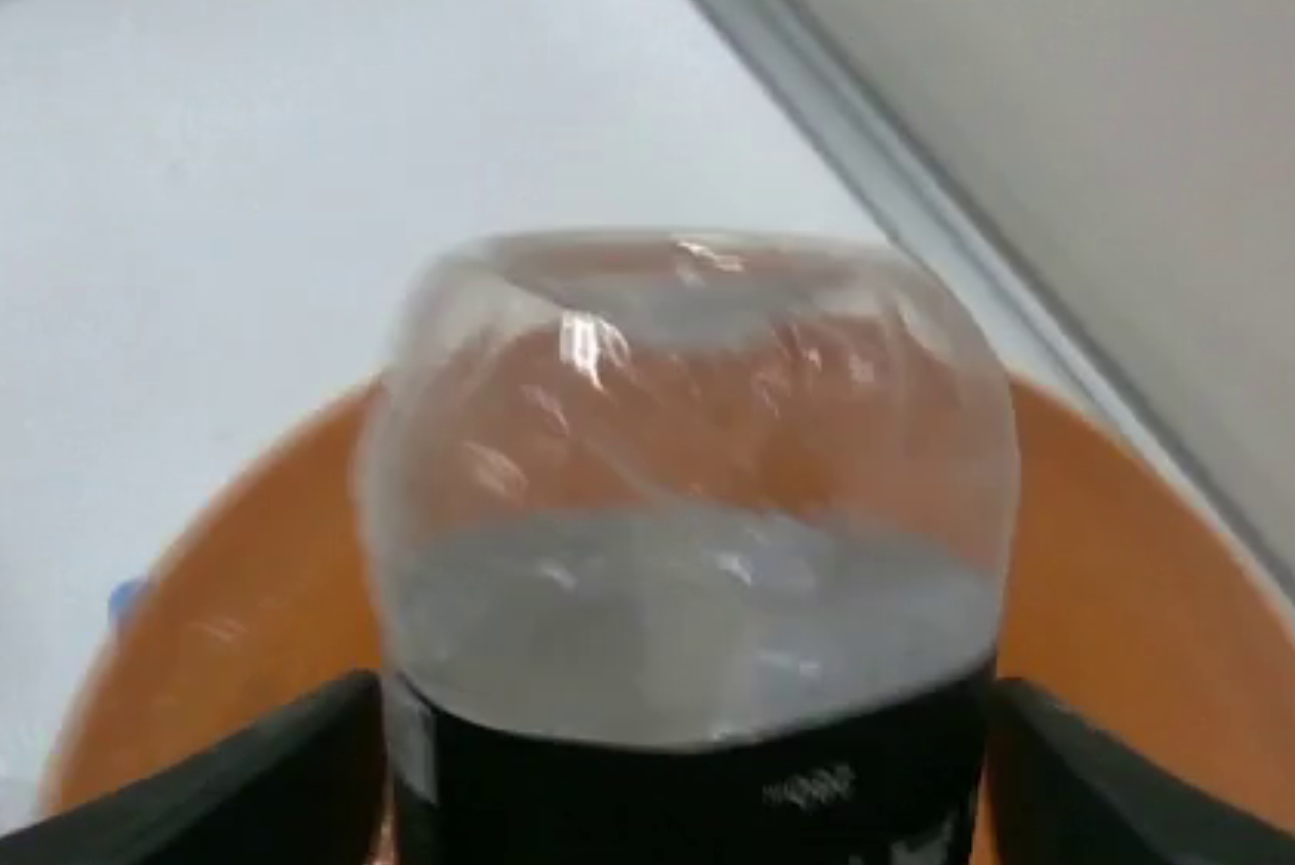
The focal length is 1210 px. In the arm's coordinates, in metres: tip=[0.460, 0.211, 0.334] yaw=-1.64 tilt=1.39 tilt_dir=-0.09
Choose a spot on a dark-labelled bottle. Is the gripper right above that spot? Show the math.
Dark-labelled bottle: pixel (687, 743)
Spot straight below the gripper: (681, 703)
Error right in the image: about -0.002 m
Error up in the image: about -0.016 m
Image right, in the arm's axes = (cos(yaw), sin(yaw)) = (cos(-1.64), sin(-1.64)) = (-0.069, -0.998)
Image up, in the arm's axes = (-sin(yaw), cos(yaw)) = (0.998, -0.069)
Move = error right * image right + error up * image up = -0.002 * (-0.069, -0.998) + (-0.016) * (0.998, -0.069) = (-0.016, 0.003) m
New position = tip + move = (0.460, 0.211) + (-0.016, 0.003) = (0.444, 0.214) m
Length of the move = sqrt((-0.016)^2 + 0.003^2) = 0.016 m
Lined up (within 0.02 m)? 0.016 < 0.02, so yes
